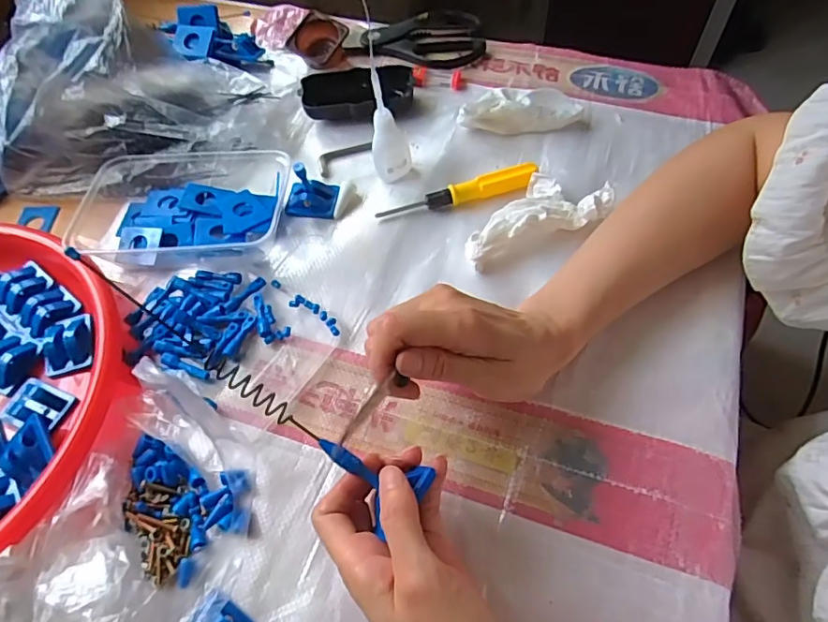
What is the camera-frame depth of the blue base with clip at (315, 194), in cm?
45.4
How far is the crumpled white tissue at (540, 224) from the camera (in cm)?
43.8
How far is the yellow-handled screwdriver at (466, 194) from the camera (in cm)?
45.7
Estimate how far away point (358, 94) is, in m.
0.512
